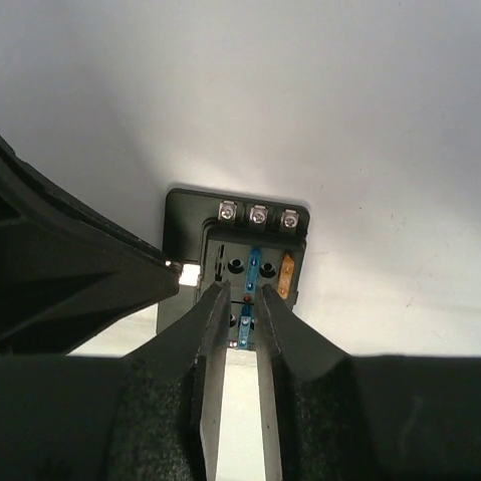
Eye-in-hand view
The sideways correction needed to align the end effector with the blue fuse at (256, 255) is 0.9 cm right.
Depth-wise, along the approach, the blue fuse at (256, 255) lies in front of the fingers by 3.2 cm.
